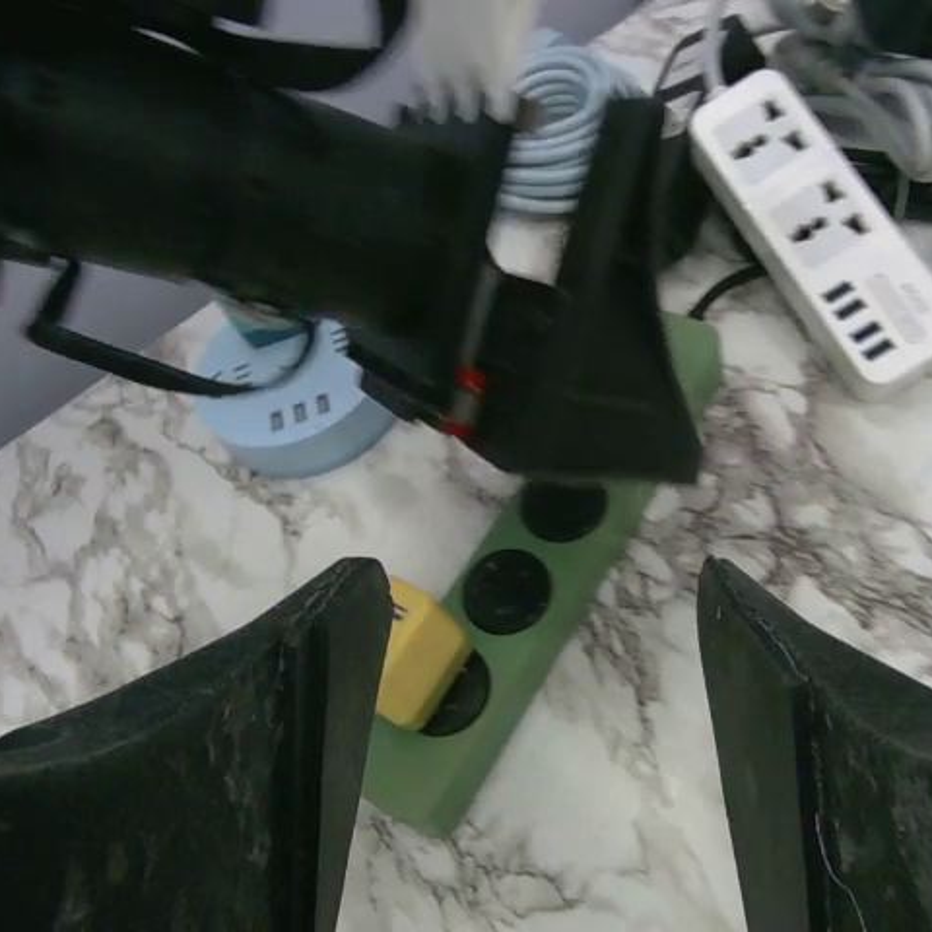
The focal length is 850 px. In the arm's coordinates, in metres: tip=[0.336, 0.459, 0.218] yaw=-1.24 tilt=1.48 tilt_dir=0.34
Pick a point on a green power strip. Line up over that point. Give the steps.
Green power strip: at (428, 771)
Going straight down, the gripper lands at: (644, 824)
Error right in the picture ≈ -0.076 m
Error up in the picture ≈ 0.016 m
Picture right, in the arm's axes = (cos(yaw), sin(yaw)) = (cos(-1.24), sin(-1.24)) = (0.325, -0.946)
Picture up, in the arm's axes = (-sin(yaw), cos(yaw)) = (0.946, 0.325)
Move = error right × picture right + error up × picture up = -0.076 × (0.325, -0.946) + 0.016 × (0.946, 0.325) = (-0.010, 0.077) m
Target = tip + move = (0.336, 0.459) + (-0.010, 0.077) = (0.326, 0.536) m
Length of the move = √((-0.010)² + 0.077²) = 0.078 m
Lined up already (within 0.02 m)? 0.078 ≥ 0.02, so no
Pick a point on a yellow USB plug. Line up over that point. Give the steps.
Yellow USB plug: at (428, 649)
Going straight down, the gripper lands at: (644, 824)
Error right in the picture ≈ -0.069 m
Error up in the picture ≈ 0.049 m
Picture right, in the arm's axes = (cos(yaw), sin(yaw)) = (cos(-1.24), sin(-1.24)) = (0.325, -0.946)
Picture up, in the arm's axes = (-sin(yaw), cos(yaw)) = (0.946, 0.325)
Move = error right × picture right + error up × picture up = -0.069 × (0.325, -0.946) + 0.049 × (0.946, 0.325) = (0.024, 0.081) m
Target = tip + move = (0.336, 0.459) + (0.024, 0.081) = (0.360, 0.540) m
Length of the move = √(0.024² + 0.081²) = 0.084 m
Lined up already (within 0.02 m)? 0.084 ≥ 0.02, so no
